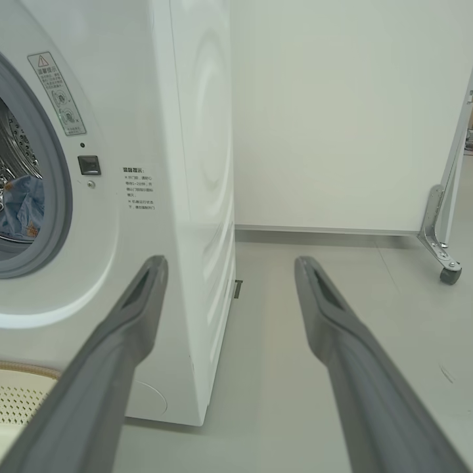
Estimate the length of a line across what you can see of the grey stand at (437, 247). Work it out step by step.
True size ≈ 25.8 cm
Edge pixels: (428, 200), (445, 283)
Apparent size = √((445 − 428)² + (283 − 200)²) = 85 px
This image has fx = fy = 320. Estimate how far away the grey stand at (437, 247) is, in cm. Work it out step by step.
Distance from the camera = focal length × true size ÷ apparent size = 320 × 25.8 ÷ 85 = 97.1 cm
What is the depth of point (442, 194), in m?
0.95
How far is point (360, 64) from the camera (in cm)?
80.2
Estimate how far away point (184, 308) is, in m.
0.42
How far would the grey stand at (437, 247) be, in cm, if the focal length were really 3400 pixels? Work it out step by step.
Distance from the camera = focal length × true size ÷ apparent size = 3400 × 25.8 ÷ 85 = 1032.0 cm
